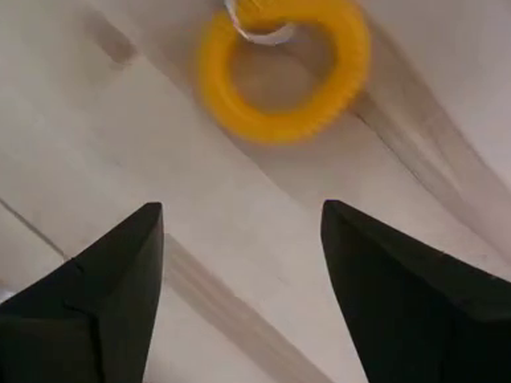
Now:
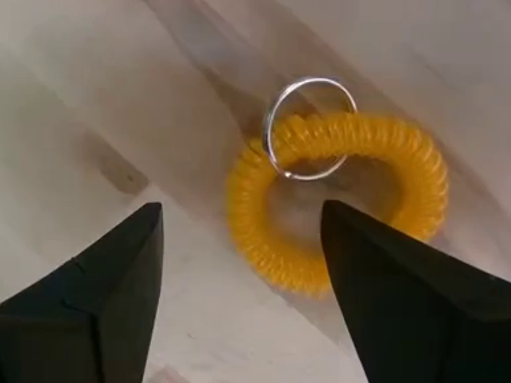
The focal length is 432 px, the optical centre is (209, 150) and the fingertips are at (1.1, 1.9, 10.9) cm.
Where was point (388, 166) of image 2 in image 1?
[325, 32]
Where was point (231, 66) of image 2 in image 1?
out of view
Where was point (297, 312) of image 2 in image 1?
[257, 168]
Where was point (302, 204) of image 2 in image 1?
[259, 70]
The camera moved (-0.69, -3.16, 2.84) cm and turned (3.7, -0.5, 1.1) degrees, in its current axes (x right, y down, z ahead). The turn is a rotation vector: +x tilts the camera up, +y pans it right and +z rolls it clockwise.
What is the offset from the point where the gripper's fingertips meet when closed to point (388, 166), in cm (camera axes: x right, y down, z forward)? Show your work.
Match in image 1: (325, 32)
Lens distortion: small
Corrected for the turn = (325, 32) rotated by (-3.7, 0.5, -1.1) degrees = (325, 59)
Disparity in y = 59 - 166 = -107 px
Pixels from centre = 59 - 150 = -91 px
Depth = (focal length · move down - pixels from centre · move ahead) / disparity = (432 · (-3.16) - (-91) · 2.84) / (-107) = (-1365.12 - (-258.44)) / (-107) = -1106.68 / (-107) = 10.3 cm
Right of the camera = (x - centre x) · depth / focal length = (388 - 209) · 10.3 / 432 = 4.3 cm
Down from the camera = (y - centre y) · depth / focal length = (166 - 150) · 10.3 / 432 = 0.4 cm
Offset = (right, down, depth) - fingertips = (4.3, 0.4, 10.3) - (1.1, 1.9, 10.9) = (3.2, -1.5, -0.6) cm
Would closing now pinch that exact spot? maybe
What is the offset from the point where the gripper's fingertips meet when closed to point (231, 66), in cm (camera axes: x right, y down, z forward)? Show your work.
Match in image 1: out of view, so can't triangulate
Depth by eye ≈ 10.6 cm
Right of the camera = (x - centre x) · depth / focal length = (231 - 209) · 10.6 / 432 = 0.5 cm
Down from the camera = (y - centre y) · depth / focal length = (66 - 150) · 10.6 / 432 = -2.1 cm
Offset = (right, down, depth) - fingertips = (0.5, -2.1, 10.6) - (1.1, 1.9, 10.9) = (-0.6, -4.0, -0.3) cm
Would closing now pinch that exact spot? no
